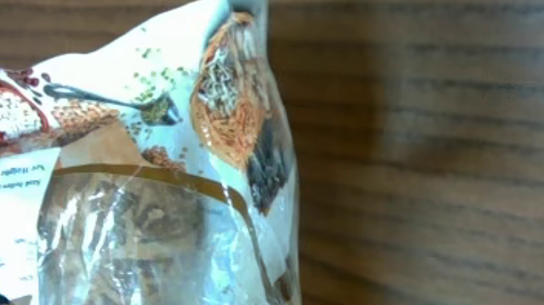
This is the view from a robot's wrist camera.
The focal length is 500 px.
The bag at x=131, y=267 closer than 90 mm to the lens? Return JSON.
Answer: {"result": false}
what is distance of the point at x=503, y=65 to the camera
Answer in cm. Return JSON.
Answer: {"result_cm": 11.7}
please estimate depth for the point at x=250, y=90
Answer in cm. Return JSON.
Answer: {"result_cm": 9.0}
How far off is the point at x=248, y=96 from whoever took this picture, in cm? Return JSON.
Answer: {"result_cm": 9.0}
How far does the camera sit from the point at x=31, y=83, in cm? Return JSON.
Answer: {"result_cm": 12.2}
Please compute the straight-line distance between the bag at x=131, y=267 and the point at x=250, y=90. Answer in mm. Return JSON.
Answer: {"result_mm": 61}
